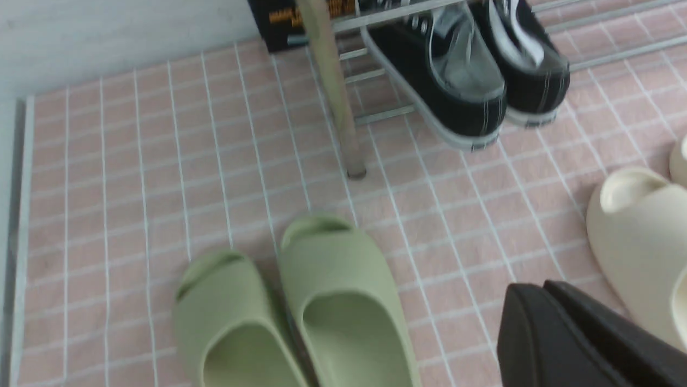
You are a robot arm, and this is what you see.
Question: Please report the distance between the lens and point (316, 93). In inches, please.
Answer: 25.9 in.

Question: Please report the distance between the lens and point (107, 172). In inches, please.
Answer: 25.0 in.

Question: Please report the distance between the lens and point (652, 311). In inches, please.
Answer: 17.6 in.

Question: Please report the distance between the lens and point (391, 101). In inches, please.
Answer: 25.1 in.

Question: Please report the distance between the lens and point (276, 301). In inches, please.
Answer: 19.6 in.

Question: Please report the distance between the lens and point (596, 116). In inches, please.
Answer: 23.4 in.

